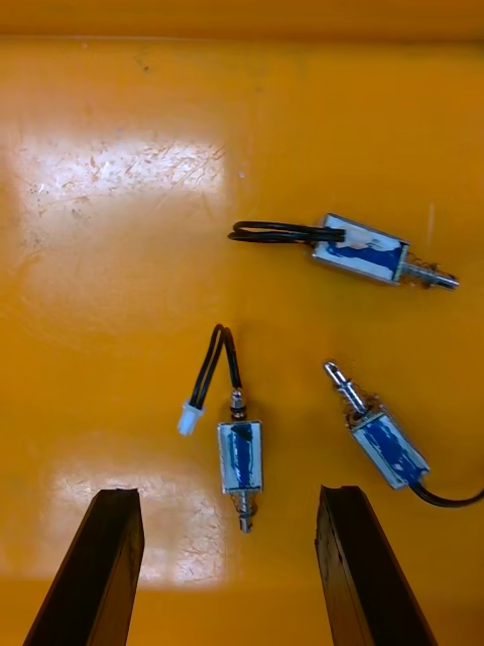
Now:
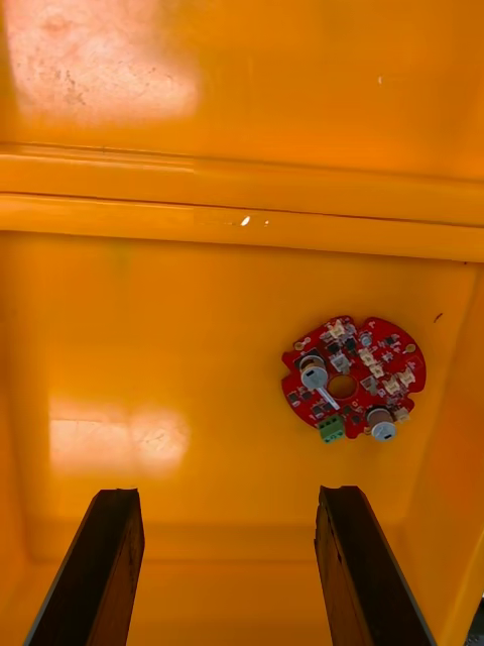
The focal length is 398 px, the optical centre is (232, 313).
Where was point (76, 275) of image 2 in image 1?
out of view
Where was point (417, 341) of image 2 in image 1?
out of view
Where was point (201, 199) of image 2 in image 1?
out of view
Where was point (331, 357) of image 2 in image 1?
out of view
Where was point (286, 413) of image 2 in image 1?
out of view
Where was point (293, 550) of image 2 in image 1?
out of view
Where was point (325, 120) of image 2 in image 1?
out of view
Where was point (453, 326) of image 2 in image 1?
out of view
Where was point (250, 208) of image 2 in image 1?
out of view
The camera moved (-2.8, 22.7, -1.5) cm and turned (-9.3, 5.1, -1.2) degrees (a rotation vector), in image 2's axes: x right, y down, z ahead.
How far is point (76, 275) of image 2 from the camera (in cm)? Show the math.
Same point in image 1: out of view, so can't triangulate
Estimated depth ≈ 23.7 cm
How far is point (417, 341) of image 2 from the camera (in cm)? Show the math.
Same point in image 1: out of view, so can't triangulate
Estimated depth ≈ 26.2 cm
